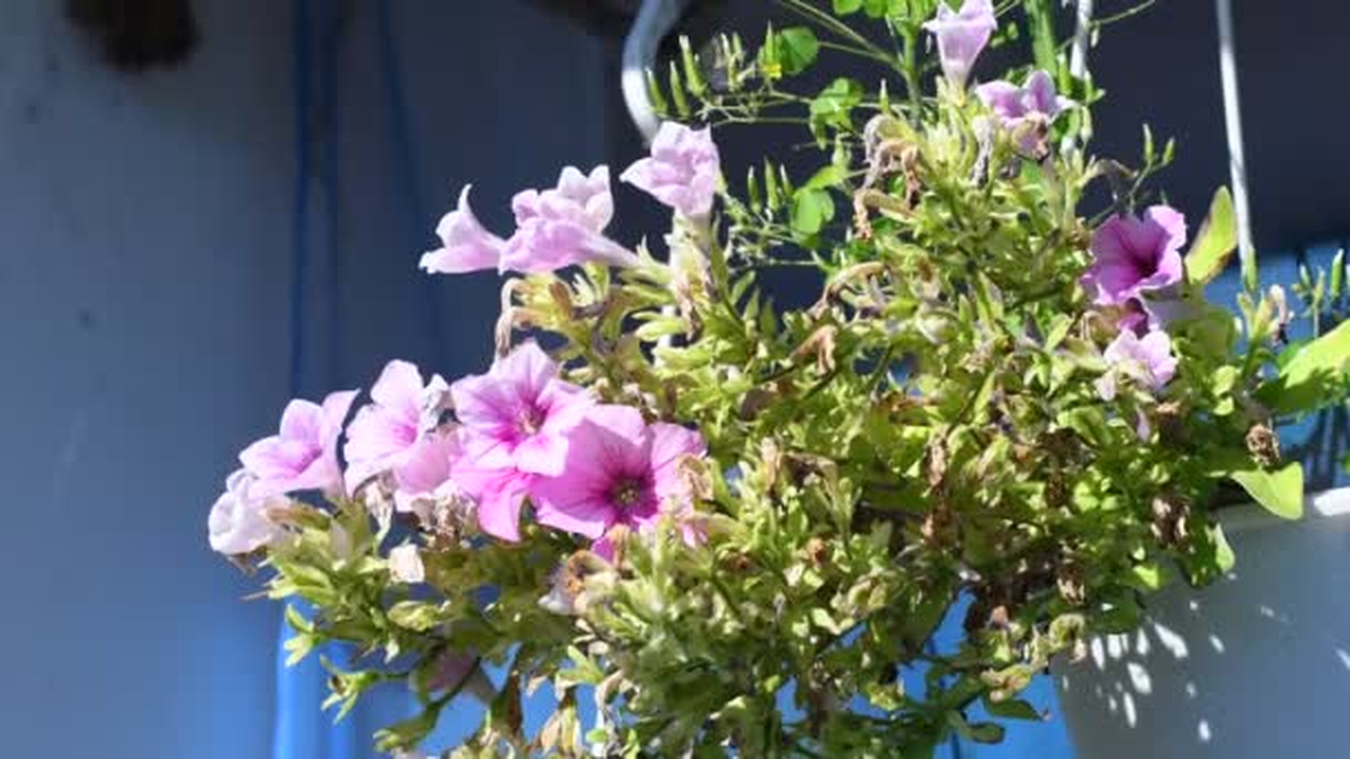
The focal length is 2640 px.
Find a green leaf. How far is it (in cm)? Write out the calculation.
Location: (1213, 240)
Edges: (1197, 285), (1226, 189)
Apparent size = sqrt((1226 - 1197)^2 + (285 - 189)^2) = 100 px
Real size: about 3.9 cm
Distance from the camera = focal length * real size / apparent size = 2640 * 3.9 / 100 = 103.0 cm
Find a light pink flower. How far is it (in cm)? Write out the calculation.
Location: (514, 431)
Edges: (485, 531), (538, 347)
Apparent size = sqrt((538 - 485)^2 + (531 - 347)^2) = 191 px
Real size: about 7.1 cm
Distance from the camera = focal length * real size / apparent size = 2640 * 7.1 / 191 = 98.1 cm
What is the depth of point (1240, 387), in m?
1.002
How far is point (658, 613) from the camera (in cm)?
92.2
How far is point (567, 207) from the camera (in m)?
1.016
